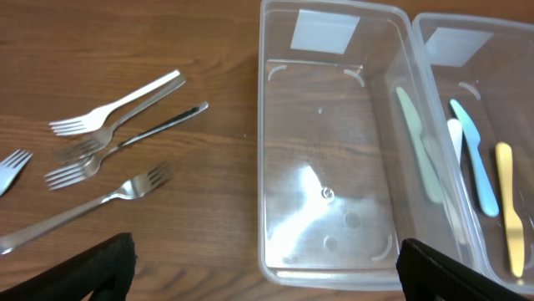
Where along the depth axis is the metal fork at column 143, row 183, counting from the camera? 31.1 cm, roughly.
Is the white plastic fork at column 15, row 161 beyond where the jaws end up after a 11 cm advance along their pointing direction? yes
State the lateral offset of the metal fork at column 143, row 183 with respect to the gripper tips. From here, 14.2 cm left.
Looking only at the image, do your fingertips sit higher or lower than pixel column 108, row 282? The fingertips are higher in the image.
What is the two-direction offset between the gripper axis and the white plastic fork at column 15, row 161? It's 28.7 cm left and 7.3 cm down.
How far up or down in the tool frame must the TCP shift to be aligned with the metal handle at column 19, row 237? Shift 12.9 cm down.
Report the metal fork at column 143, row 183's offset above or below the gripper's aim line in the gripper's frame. You'd move 9.8 cm down.
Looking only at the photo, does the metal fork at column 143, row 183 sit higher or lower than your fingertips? In the photo, the metal fork at column 143, row 183 appears higher than the fingertips.
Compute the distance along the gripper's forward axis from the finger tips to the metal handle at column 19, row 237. Around 13.8 cm to go.
